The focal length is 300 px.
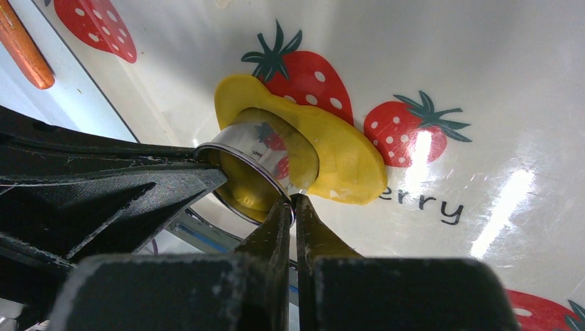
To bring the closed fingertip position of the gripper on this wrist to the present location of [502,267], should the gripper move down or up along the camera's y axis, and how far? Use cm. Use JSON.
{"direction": "down", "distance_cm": 3.1}

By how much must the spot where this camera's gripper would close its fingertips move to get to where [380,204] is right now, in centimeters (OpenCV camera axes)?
(4.6, 0.3, 0.7)

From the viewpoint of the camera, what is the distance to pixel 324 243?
8.7 cm

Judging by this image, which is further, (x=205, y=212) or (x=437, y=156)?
(x=205, y=212)

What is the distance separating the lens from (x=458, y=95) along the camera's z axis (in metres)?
0.096

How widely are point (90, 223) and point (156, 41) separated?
0.099 m

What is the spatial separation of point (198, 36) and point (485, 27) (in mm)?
117

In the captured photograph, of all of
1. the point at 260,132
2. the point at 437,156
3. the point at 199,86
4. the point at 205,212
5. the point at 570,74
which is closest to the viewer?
the point at 570,74

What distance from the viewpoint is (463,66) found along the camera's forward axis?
89 mm

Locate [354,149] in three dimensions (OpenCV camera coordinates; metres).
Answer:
(0.026, -0.008, 0.132)

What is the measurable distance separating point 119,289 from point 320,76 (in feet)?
0.344

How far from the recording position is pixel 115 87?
0.205 m

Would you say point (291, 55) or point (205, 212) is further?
point (205, 212)

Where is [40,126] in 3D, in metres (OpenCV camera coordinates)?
(-0.114, -0.018, 0.131)

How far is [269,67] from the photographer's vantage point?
0.429 feet

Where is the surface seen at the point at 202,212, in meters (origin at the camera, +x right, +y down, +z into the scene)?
(-0.092, 0.046, 0.296)

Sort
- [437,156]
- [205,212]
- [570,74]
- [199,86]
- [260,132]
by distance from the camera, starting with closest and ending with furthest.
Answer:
[570,74]
[437,156]
[260,132]
[199,86]
[205,212]

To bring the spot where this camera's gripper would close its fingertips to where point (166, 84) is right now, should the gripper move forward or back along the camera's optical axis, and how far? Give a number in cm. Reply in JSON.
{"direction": "forward", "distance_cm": 3.3}

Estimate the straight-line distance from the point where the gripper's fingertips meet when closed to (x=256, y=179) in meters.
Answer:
0.027

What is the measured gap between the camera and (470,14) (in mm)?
79

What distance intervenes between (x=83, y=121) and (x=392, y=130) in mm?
352

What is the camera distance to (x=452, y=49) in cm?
8.8

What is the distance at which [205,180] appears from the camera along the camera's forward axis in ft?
0.516

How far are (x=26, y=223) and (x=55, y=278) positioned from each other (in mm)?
32

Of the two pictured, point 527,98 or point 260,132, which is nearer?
point 527,98

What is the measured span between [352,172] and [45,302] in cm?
15.1

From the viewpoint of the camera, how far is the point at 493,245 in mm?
134
